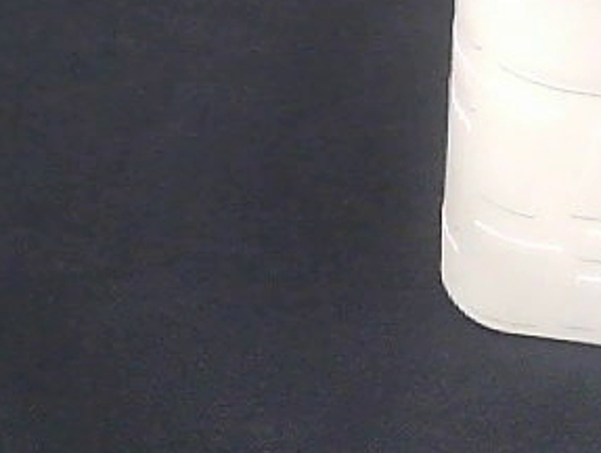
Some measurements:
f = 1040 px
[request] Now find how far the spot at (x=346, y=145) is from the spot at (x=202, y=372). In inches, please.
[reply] 5.6 in.
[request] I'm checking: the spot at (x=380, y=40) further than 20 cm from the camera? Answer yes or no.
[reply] Yes.
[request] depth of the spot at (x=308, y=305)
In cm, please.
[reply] 43.8 cm.
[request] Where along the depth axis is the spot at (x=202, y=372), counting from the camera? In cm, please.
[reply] 41.5 cm.
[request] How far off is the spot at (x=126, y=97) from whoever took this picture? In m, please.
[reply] 0.519 m.
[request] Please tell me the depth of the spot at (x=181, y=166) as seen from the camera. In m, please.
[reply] 0.489 m.
